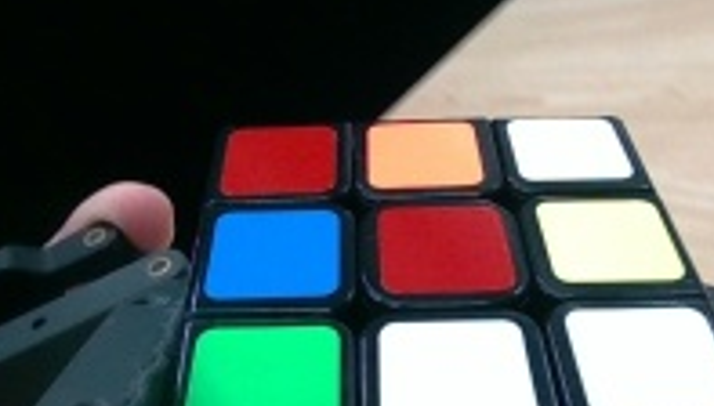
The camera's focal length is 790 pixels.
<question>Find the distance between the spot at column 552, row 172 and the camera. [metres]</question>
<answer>0.091 metres</answer>
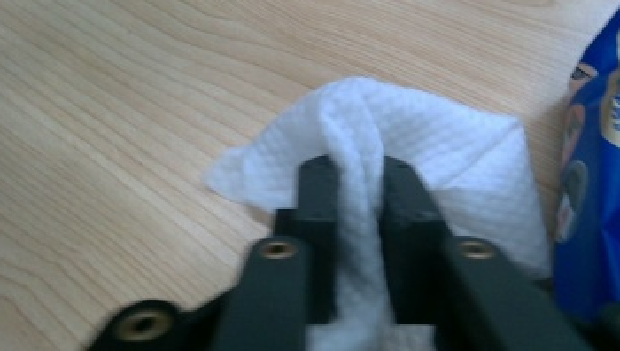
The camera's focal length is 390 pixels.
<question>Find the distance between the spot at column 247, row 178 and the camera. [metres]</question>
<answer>0.104 metres</answer>
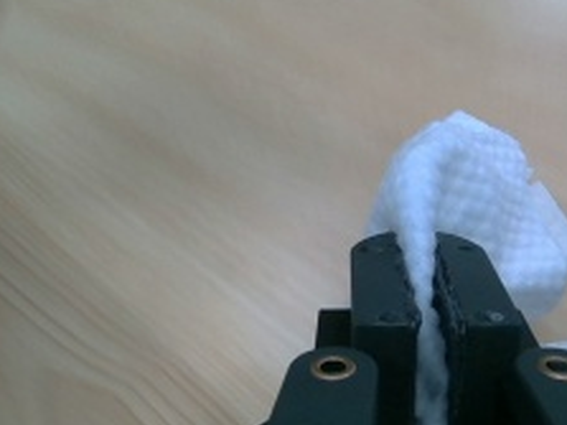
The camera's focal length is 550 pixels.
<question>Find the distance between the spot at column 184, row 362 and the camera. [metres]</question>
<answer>0.159 metres</answer>
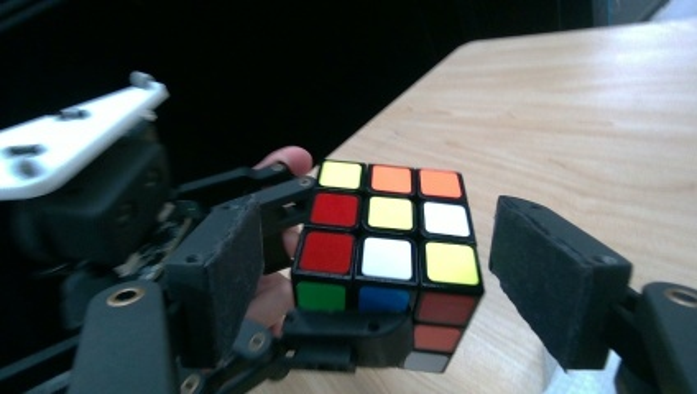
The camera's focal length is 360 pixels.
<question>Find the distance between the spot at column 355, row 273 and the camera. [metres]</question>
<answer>0.100 metres</answer>
